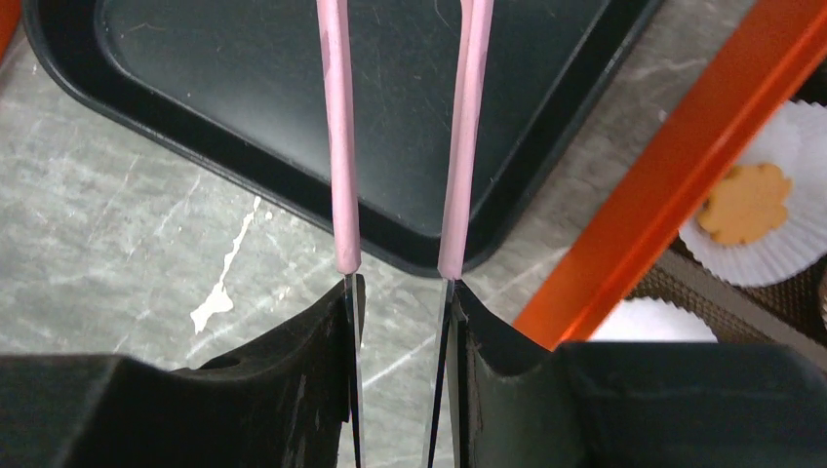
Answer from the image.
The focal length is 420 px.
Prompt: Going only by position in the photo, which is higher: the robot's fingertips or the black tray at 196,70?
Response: The black tray at 196,70 is higher in the photo.

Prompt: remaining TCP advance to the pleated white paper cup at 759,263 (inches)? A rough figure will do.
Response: Estimated 2 in.

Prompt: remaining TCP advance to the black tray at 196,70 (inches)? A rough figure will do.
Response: Estimated 5 in.

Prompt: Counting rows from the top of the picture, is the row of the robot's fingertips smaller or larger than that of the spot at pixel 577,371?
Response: The row number is smaller for the robot's fingertips.

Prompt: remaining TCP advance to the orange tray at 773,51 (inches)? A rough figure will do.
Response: Estimated 3 in.

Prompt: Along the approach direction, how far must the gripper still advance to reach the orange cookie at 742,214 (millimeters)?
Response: Something like 63 mm.

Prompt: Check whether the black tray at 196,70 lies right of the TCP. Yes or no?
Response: No

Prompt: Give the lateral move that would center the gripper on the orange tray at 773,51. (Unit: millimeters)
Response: Estimate: 149 mm right.

